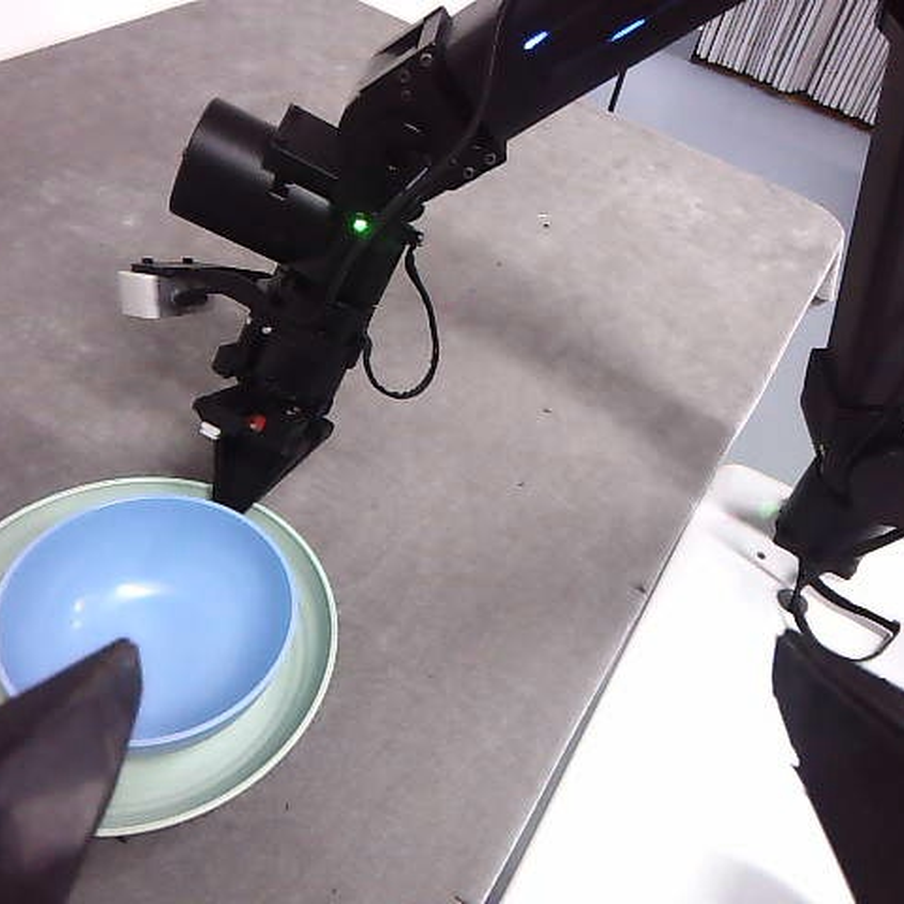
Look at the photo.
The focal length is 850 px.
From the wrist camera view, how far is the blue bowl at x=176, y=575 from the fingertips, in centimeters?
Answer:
38.8 centimeters
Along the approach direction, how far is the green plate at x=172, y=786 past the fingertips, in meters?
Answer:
0.222 meters
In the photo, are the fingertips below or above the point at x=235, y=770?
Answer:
above
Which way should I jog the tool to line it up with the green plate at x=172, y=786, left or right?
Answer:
left
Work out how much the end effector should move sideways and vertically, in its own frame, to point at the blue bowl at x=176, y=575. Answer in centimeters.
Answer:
15.9 centimeters left and 15.9 centimeters down
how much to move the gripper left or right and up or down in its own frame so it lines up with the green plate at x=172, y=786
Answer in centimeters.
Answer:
13.8 centimeters left and 22.0 centimeters down
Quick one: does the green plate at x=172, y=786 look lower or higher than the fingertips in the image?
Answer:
lower
